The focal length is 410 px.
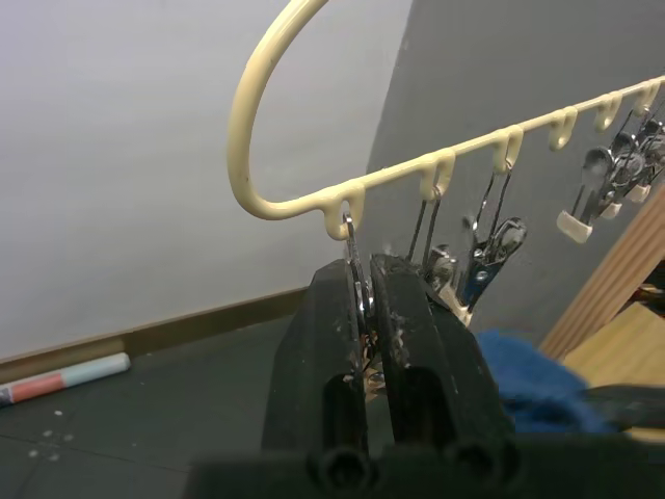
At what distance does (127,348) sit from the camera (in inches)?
39.19

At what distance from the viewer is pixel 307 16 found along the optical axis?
0.09 metres

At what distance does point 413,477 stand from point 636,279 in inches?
21.72

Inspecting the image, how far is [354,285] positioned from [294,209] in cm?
3.7

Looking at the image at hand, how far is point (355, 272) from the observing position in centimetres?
9.5

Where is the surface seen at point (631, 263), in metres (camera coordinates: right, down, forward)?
(0.346, 0.022, 0.473)

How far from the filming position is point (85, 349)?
0.93 metres

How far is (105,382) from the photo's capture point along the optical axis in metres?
0.94

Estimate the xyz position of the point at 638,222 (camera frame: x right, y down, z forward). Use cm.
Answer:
(34.4, -2.5, 45.9)

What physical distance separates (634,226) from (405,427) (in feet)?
1.71

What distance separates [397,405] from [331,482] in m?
0.02

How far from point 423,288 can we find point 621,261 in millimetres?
512

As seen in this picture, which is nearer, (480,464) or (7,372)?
(480,464)

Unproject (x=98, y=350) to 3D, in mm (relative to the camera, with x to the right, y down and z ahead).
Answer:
(-559, 250, 951)

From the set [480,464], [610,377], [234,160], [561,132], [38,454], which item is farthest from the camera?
[38,454]

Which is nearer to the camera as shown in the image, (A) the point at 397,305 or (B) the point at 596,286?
(A) the point at 397,305

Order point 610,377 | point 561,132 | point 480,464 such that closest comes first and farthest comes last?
point 480,464 → point 561,132 → point 610,377

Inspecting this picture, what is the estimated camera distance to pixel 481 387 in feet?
0.20

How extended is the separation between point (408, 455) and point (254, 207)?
0.246 ft

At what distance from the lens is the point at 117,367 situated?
0.96 m

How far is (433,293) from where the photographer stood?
8.2cm

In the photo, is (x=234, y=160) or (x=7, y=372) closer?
(x=234, y=160)

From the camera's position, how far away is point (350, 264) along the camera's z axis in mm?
98
